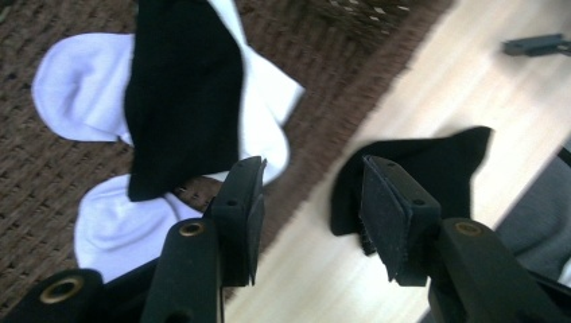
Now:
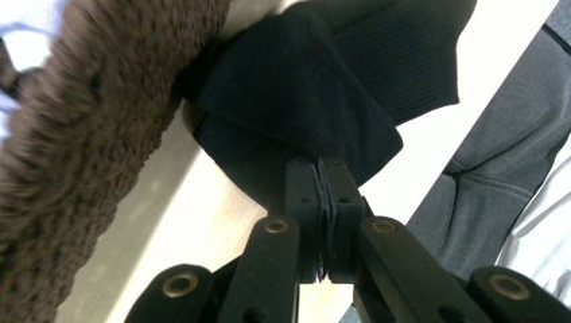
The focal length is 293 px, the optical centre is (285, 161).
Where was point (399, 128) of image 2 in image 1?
hidden
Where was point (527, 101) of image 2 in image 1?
[537, 213]
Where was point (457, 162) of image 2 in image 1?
hidden
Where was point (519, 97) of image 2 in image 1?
[530, 208]
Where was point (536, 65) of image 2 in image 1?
[545, 184]
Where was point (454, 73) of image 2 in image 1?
[469, 200]
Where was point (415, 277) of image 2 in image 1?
on the gripper
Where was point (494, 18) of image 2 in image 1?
[502, 161]
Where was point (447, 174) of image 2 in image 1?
hidden
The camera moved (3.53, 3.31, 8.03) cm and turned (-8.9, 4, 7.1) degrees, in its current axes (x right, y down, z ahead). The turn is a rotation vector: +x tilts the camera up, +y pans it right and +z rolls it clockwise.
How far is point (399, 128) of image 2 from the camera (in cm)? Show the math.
Same point in image 1: hidden, so can't triangulate
Depth by eye ~ 20.8 cm
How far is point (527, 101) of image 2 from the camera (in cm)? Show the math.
Same point in image 1: (537, 213)
Lens distortion: small
Corrected for the turn = (537, 213) rotated by (8.9, -4, -7.1) degrees = (503, 137)
Disparity in y = 137 - 101 = 36 px
Pixels from centre = 137 - 161 = -24 px
Depth = (focal length * move down - pixels from centre * move ahead) / disparity = (293 * 3.31 - (-24) * 8.03) / 36 = (969.83 - (-192.72)) / 36 = 1162.55 / 36 = 32.3 cm
